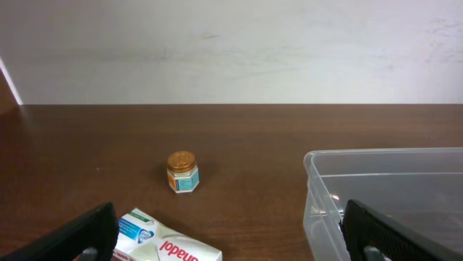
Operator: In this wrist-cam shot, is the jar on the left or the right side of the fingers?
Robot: left
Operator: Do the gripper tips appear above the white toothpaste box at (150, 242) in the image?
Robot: yes
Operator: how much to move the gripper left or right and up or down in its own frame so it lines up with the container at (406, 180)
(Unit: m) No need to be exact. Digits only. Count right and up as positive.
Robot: 0.22, -0.11
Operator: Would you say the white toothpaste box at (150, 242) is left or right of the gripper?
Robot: left
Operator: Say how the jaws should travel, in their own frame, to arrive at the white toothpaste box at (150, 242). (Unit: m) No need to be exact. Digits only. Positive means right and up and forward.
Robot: -0.08, -0.13, 0.09
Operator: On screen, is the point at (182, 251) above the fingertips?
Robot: no
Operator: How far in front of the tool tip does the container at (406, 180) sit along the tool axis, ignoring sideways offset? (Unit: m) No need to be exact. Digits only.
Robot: 0.16
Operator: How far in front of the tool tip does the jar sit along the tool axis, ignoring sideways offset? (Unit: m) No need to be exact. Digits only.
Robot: 0.20
